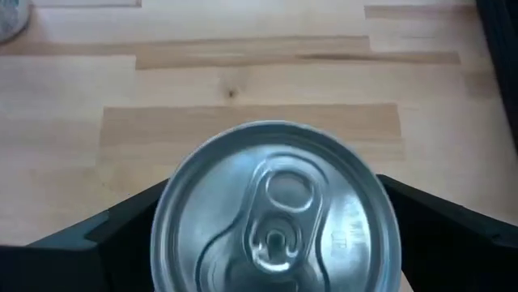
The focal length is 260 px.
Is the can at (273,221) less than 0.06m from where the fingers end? Yes.
